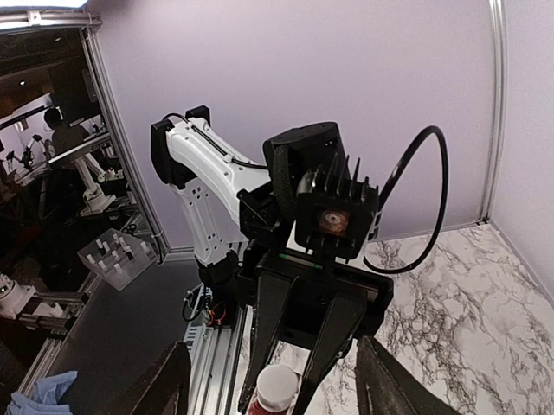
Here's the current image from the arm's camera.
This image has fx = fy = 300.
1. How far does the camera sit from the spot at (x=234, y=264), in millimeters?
638 mm
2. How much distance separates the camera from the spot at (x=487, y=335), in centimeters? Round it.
44 cm
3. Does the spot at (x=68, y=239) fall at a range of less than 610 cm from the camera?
yep
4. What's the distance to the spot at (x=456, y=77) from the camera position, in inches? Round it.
24 in
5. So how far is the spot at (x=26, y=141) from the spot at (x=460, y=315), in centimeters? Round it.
417 cm
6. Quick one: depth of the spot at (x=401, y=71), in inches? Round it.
24 in
